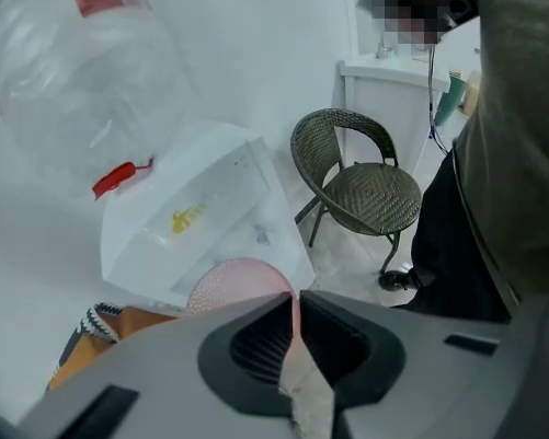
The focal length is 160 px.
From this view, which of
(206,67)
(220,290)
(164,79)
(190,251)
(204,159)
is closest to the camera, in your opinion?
(220,290)

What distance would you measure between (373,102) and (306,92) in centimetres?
36.1

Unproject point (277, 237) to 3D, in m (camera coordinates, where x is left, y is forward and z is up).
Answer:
(-0.008, 0.414, -0.044)

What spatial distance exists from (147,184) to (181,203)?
0.242 ft

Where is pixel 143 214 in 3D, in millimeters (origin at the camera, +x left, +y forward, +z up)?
(167, 184, 5)

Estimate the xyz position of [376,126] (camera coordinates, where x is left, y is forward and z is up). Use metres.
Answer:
(-0.463, 0.608, 0.432)

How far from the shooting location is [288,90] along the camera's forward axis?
1.728 ft

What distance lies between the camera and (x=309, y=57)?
48.2 cm

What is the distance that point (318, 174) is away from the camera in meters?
0.65

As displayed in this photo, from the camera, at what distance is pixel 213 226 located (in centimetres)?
24.4

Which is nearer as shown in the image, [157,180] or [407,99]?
[157,180]

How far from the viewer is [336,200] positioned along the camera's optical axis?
0.68 m

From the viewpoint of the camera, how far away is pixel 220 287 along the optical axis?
0.12 m

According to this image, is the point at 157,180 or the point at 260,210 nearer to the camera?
the point at 157,180

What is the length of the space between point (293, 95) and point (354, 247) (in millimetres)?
860

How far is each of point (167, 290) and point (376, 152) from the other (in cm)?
109.5

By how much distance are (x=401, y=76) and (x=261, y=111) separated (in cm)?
62.2

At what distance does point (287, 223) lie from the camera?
0.40 m

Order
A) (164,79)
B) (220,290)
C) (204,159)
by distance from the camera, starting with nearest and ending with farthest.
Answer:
(220,290), (204,159), (164,79)

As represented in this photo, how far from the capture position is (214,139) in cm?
23.6

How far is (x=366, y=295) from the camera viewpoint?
0.76 metres

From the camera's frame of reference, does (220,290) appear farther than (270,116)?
No

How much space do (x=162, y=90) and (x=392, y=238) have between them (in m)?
0.89
